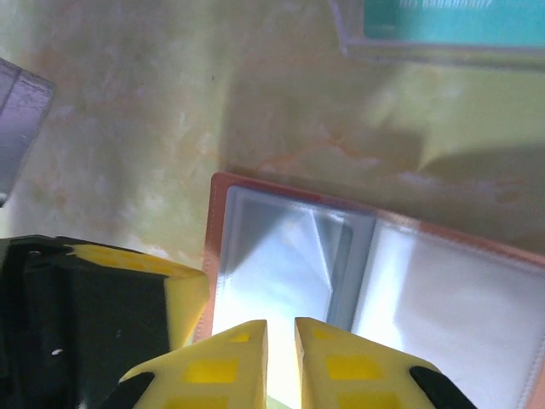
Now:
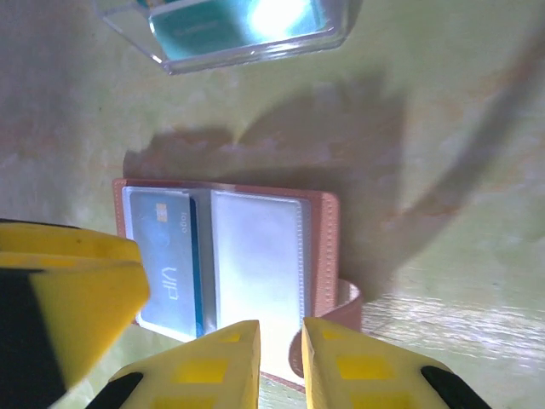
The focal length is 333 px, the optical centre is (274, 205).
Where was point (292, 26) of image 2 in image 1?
out of view
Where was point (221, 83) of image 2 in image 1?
[430, 87]
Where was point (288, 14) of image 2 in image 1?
out of view
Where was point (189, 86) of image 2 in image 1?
[371, 79]
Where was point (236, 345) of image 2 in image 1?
on the gripper
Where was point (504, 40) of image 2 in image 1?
out of view
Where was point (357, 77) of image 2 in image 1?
out of view
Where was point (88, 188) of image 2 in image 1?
[171, 174]
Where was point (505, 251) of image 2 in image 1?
out of view
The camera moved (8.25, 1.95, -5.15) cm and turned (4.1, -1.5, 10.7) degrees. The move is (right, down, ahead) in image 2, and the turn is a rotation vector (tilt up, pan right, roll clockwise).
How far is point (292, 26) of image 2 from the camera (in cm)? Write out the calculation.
Match in image 1: out of view, so can't triangulate
Estimated depth ≈ 14.6 cm
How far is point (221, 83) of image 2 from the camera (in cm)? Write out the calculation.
Match in image 1: (430, 87)
Lens distortion: small
With the camera's turn undone = (430, 87) rotated by (-4.1, 1.5, -10.7) degrees = (414, 85)
Parallax in x = 414 - 221 = 193 px
Pixels from centre = 414 - 274 = 140 px
Depth = (focal length · move right - pixels from centre · move ahead) / parallax = (333 · 8.25 - 140 · (-5.15)) / 193 = (2747.25 - (-721)) / 193 = 3468.25 / 193 = 18.0 cm
